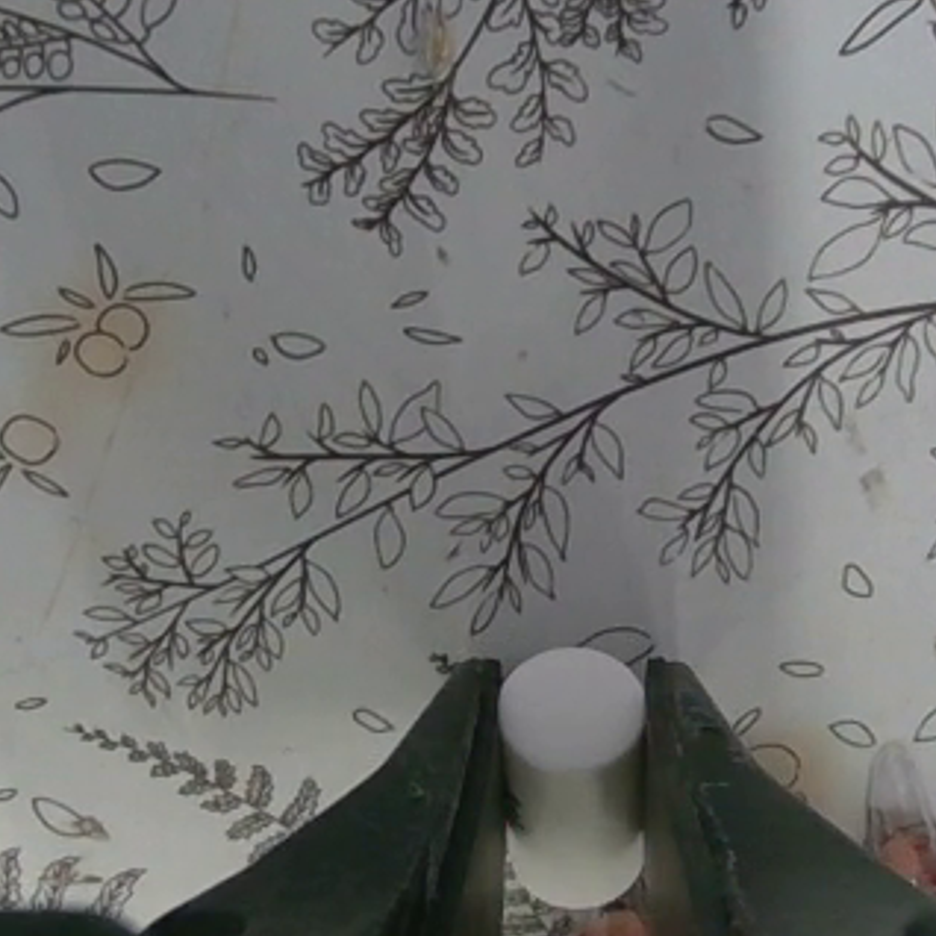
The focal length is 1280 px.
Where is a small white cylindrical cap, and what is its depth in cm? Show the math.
Pixel: (572, 696)
Edges: (572, 649), (572, 908)
Apparent size = 908 - 649 = 259 px
Real size ≈ 2.9 cm
Distance from the camera = focal length * real size / apparent size = 1280 * 2.9 / 259 = 14.3 cm
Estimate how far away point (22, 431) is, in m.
0.13
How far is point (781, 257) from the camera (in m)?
0.14
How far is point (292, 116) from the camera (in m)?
0.12
